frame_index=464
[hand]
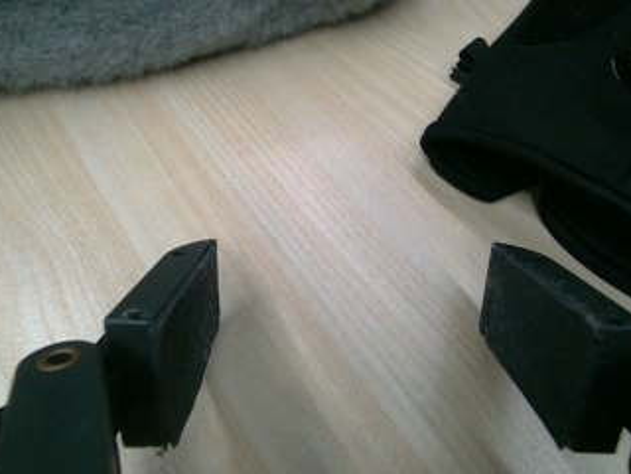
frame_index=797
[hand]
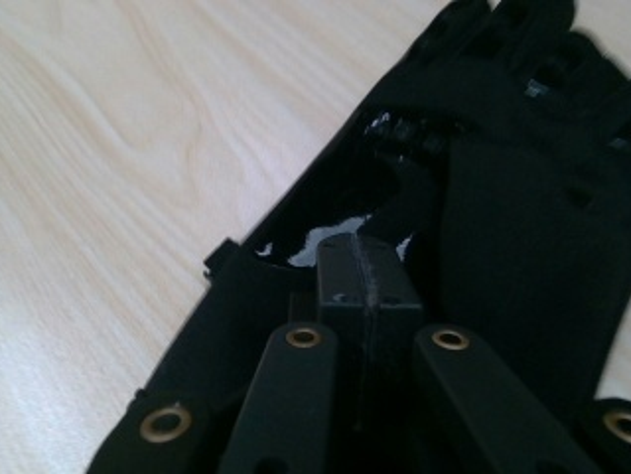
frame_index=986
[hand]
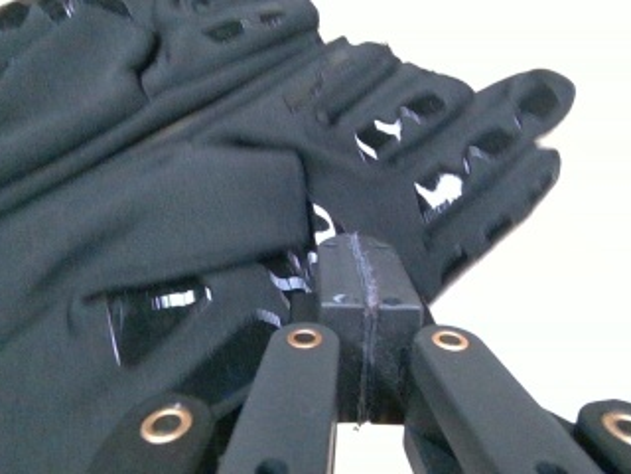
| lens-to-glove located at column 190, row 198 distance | 11 cm |
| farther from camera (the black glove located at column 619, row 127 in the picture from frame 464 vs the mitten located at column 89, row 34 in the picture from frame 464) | the mitten |
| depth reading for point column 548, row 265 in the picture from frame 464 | 8 cm |
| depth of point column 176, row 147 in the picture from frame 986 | 13 cm |
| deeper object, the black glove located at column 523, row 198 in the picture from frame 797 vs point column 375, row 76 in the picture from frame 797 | point column 375, row 76 in the picture from frame 797 |
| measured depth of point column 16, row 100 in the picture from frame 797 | 16 cm |
